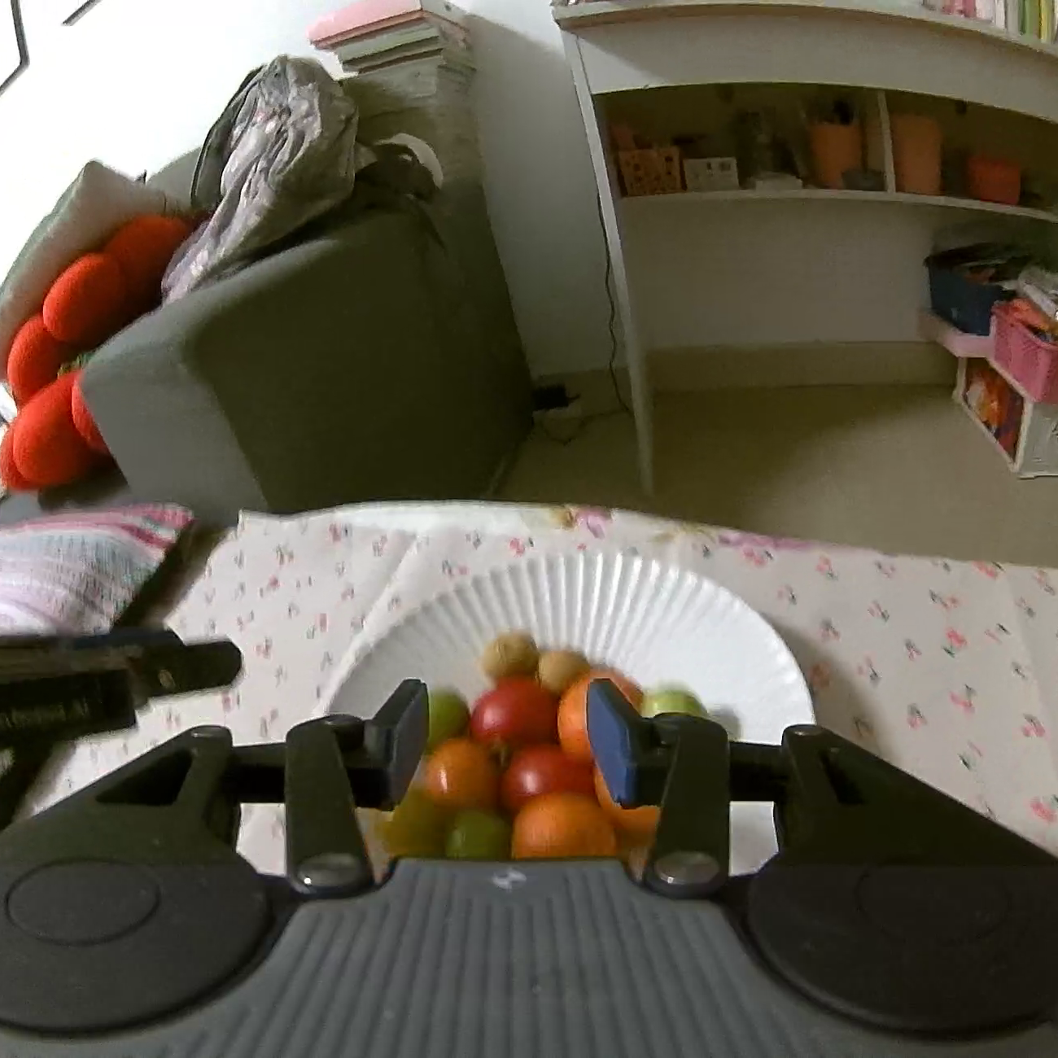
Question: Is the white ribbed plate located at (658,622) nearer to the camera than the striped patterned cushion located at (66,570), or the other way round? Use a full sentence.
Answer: Checking the striped patterned cushion located at (66,570) against the white ribbed plate located at (658,622), the one with less depth is the white ribbed plate.

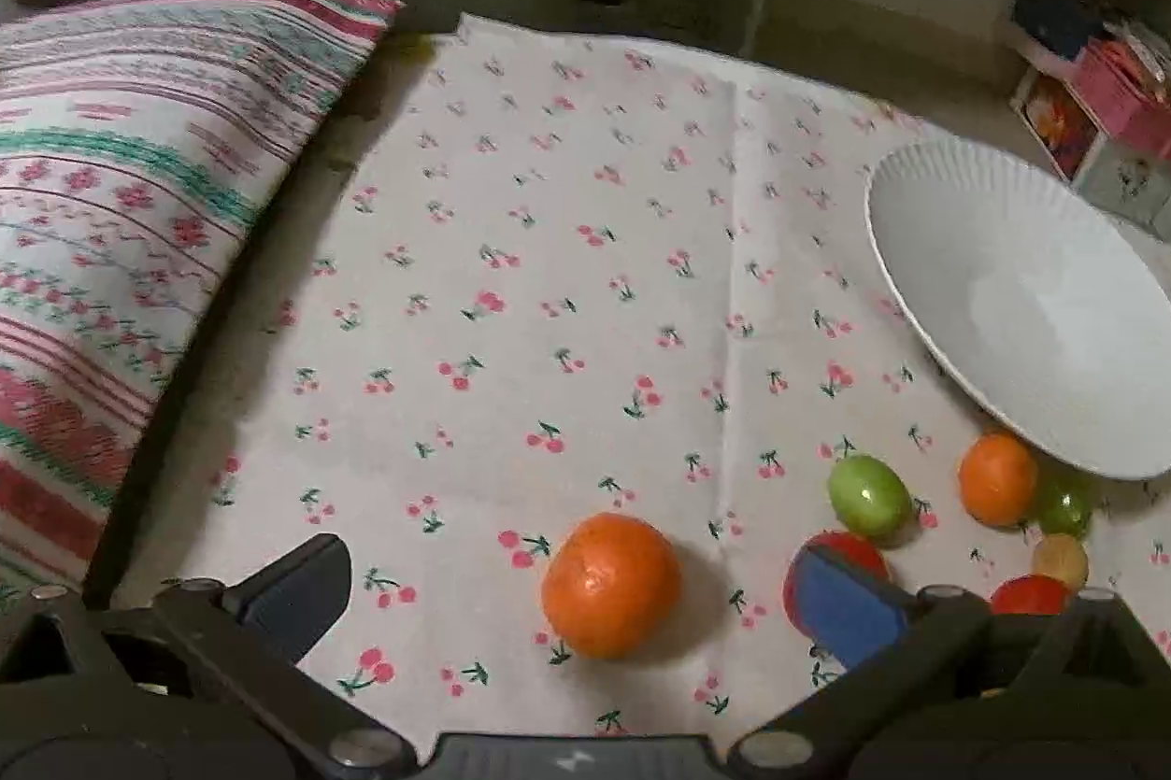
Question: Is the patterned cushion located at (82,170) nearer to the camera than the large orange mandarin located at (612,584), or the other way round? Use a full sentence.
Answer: Checking the large orange mandarin located at (612,584) against the patterned cushion located at (82,170), the one with less depth is the large orange mandarin.

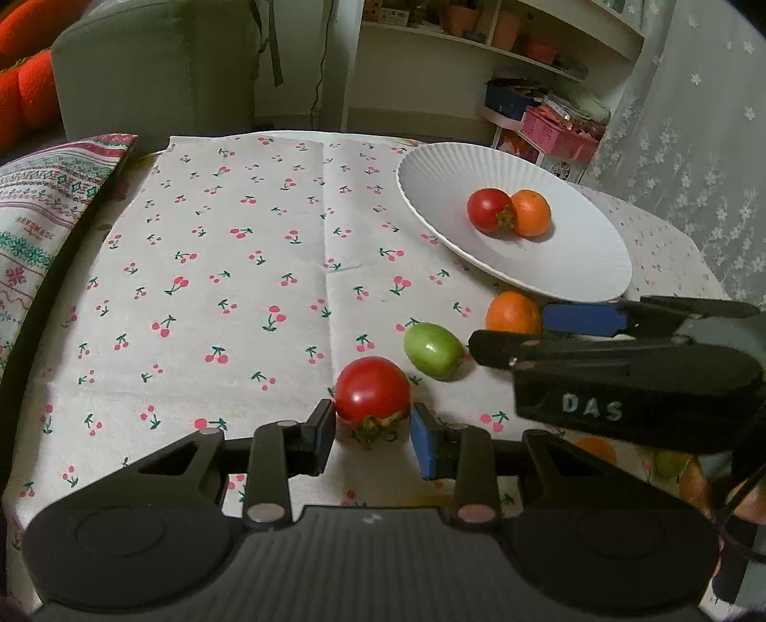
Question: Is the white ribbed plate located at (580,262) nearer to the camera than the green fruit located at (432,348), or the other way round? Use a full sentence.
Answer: Checking the green fruit located at (432,348) against the white ribbed plate located at (580,262), the one with less depth is the green fruit.

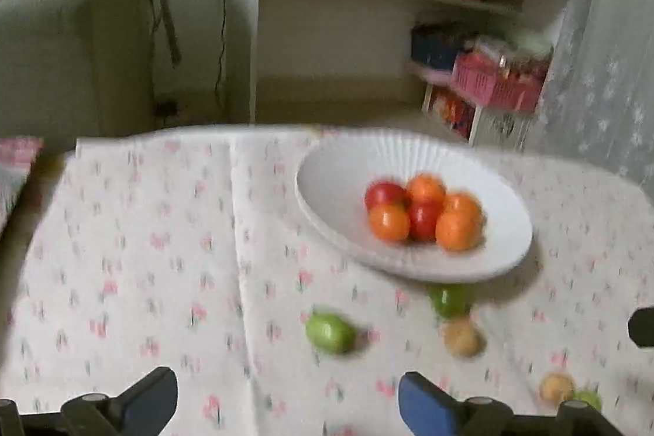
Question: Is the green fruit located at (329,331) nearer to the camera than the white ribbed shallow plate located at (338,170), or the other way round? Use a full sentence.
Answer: Checking the white ribbed shallow plate located at (338,170) against the green fruit located at (329,331), the one with less depth is the green fruit.

